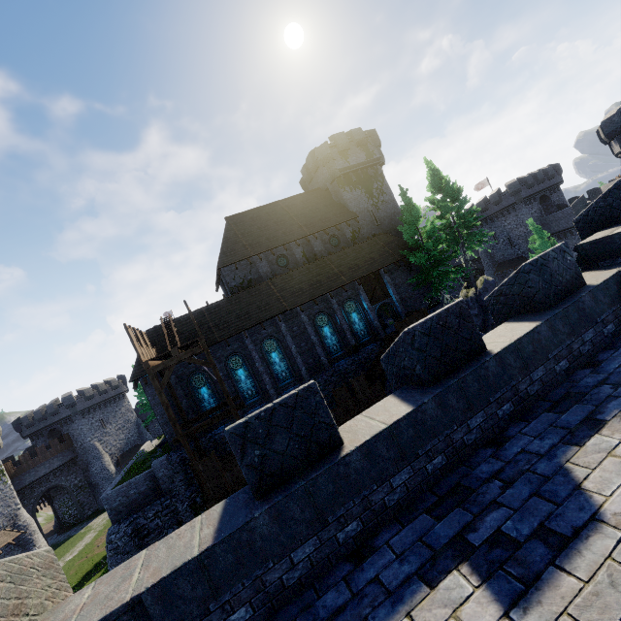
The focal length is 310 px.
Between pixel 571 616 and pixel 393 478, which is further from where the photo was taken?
pixel 393 478

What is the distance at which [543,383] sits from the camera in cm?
521

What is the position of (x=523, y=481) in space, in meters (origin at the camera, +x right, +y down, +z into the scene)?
(2.54, 2.04, 3.71)

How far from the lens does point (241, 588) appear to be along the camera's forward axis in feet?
11.4

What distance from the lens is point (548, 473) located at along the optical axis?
3.65 m

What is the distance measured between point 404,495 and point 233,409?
1435 centimetres

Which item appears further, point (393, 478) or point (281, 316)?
point (281, 316)

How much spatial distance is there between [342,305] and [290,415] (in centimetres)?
2371

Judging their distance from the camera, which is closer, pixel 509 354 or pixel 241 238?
pixel 509 354

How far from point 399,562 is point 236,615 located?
188 cm

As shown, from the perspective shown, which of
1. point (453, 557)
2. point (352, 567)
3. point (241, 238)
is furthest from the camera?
point (241, 238)

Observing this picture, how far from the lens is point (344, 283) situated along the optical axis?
27438mm

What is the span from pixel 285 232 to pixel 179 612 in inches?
1159

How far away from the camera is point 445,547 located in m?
3.37

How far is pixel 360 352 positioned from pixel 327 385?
13.9 ft

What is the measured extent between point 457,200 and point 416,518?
31572 millimetres

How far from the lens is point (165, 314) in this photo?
7144cm

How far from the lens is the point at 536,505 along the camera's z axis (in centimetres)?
335

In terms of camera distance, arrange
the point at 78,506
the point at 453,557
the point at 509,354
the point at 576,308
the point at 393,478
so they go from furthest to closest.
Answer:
the point at 78,506 → the point at 576,308 → the point at 509,354 → the point at 393,478 → the point at 453,557

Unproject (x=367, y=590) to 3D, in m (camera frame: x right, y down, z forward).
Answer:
(0.60, 2.97, 3.30)

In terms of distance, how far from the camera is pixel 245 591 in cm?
347

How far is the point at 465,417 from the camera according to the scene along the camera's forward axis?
465 centimetres

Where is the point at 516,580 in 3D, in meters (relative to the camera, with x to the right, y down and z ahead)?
(1.81, 2.38, 2.73)
